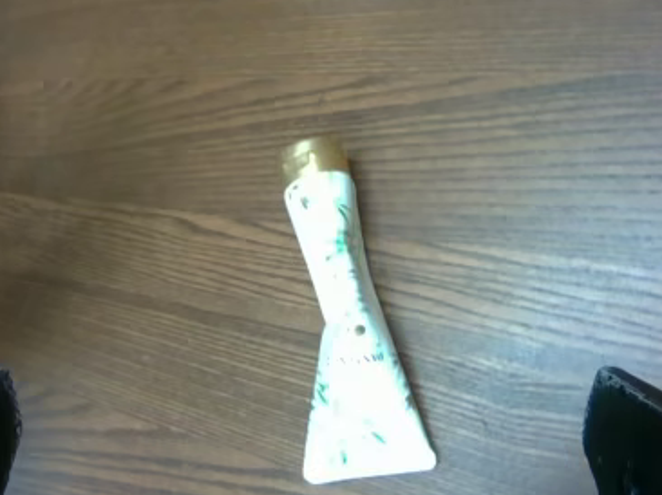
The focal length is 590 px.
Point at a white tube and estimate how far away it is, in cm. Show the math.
Position in the image: (366, 430)
Edge pixels: (348, 167), (370, 476)
Size in the image = √((370 − 348)² + (476 − 167)²) = 310 px
Physical size ≈ 19.0 cm
Distance from the camera = focal length × physical size ÷ size in the image = 590 × 19.0 ÷ 310 = 36.2 cm
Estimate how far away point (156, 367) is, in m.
0.45
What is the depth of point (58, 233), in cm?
53.9
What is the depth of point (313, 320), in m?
0.41
